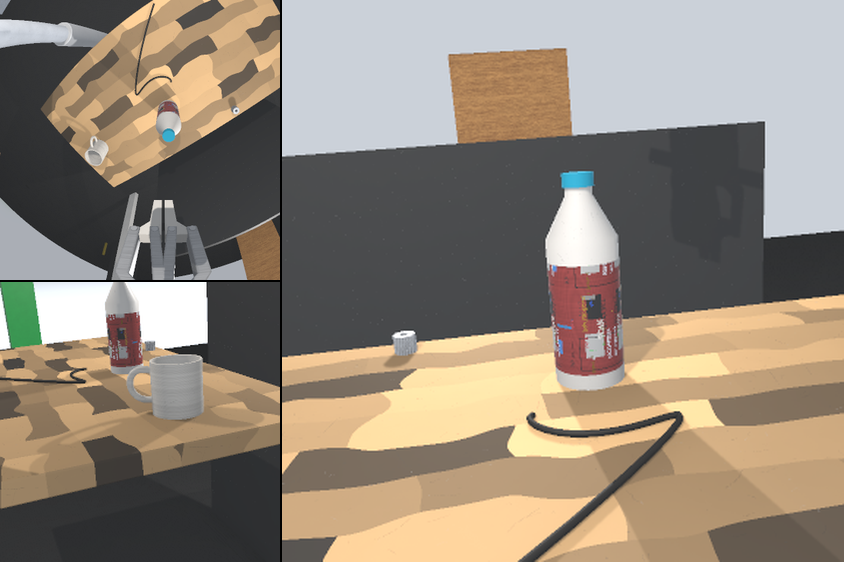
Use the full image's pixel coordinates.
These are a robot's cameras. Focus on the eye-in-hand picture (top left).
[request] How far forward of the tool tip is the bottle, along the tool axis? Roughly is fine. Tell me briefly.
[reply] 29 cm in the pointing direction.
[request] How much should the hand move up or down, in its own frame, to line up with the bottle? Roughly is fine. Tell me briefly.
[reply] Roughly 1 cm up.
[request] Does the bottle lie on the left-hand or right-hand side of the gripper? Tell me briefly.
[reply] My answer: right.
